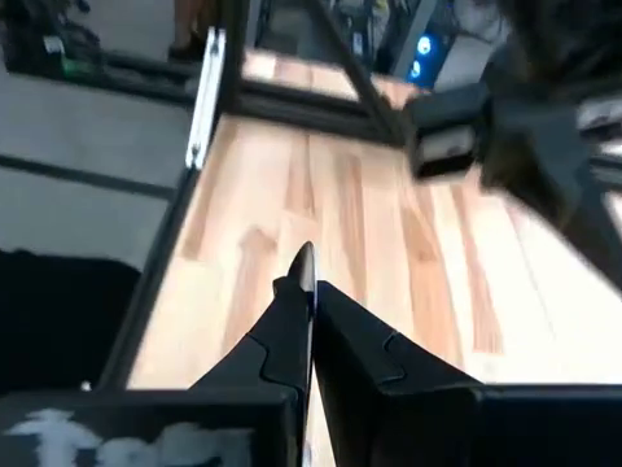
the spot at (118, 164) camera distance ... 1604 mm
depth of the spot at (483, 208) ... 531 mm
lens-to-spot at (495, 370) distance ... 382 mm
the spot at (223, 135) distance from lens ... 514 mm
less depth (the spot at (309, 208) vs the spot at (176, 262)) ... the spot at (176, 262)
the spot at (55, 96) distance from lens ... 1797 mm
